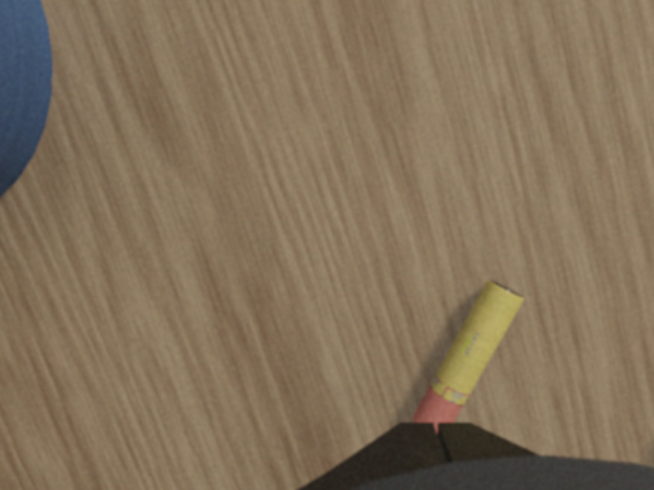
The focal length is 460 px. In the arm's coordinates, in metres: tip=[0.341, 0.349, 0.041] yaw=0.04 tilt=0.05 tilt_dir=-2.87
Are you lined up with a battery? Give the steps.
Battery: pixel (468, 353)
Spot straight below the gripper: (430, 395)
Offset right in the picture ~ 0.010 m
Offset up in the picture ~ 0.013 m
Picture right, in the arm's axes = (cos(yaw), sin(yaw)) = (cos(0.04), sin(0.04)) = (0.999, 0.040)
Picture up, in the arm's axes = (-sin(yaw), cos(yaw)) = (-0.040, 0.999)
Move = offset right * picture right + offset up * picture up = 0.010 * (0.999, 0.040) + 0.013 * (-0.040, 0.999) = (0.009, 0.013) m
Goal = tip + move = (0.341, 0.349) + (0.009, 0.013) = (0.350, 0.362) m
Length of the move = sqrt(0.009**2 + 0.013**2) = 0.016 m
Lined up (within 0.02 m)? 0.016 < 0.02, so yes
